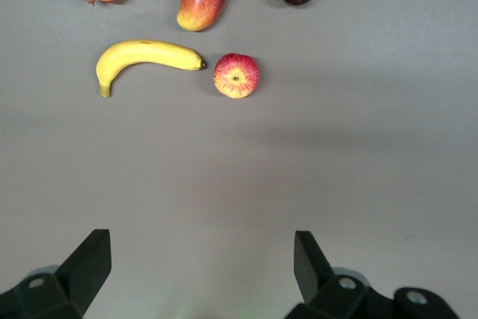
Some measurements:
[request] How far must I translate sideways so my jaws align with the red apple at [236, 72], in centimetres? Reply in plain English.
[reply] Relative to the jaws, the side-to-side position of the red apple at [236, 72] is 3.3 centimetres right.
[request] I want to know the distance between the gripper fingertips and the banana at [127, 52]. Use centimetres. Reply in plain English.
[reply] The distance separating the banana from the fingertips is 42.4 centimetres.
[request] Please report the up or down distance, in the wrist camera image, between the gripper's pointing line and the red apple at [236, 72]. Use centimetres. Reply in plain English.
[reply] The vertical component of the red apple at [236, 72]'s offset from the gripper axis, in the wrist image, is 12.1 centimetres up.
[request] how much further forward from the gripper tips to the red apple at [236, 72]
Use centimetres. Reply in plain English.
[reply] Counting only the direction the gripper points, the red apple at [236, 72] is ahead of the jaw tips by 34.0 centimetres.
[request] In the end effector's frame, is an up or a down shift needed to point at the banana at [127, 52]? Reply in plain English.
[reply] For pointing at the banana at [127, 52], the required vertical shift in the end effector's frame is up.
